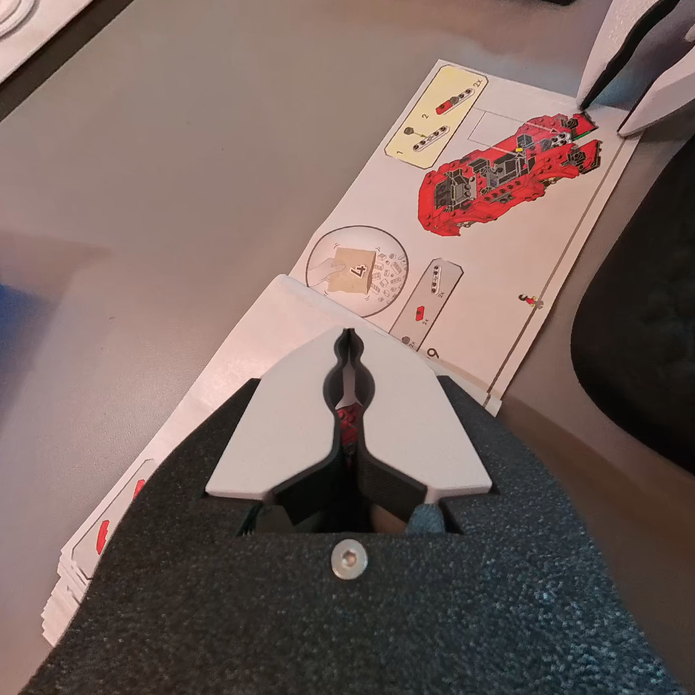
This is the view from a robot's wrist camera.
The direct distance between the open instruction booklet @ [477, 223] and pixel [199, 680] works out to 18.6 cm.
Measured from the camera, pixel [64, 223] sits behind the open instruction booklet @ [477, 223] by 4.8 cm.
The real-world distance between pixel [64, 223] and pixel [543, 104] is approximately 31.5 cm.
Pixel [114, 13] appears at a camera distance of 27.2 cm.
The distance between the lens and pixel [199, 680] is 3.8 cm.
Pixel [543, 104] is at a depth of 17.6 cm.
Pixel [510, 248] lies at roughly 15.4 cm from the camera.
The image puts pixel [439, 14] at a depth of 21.0 cm.
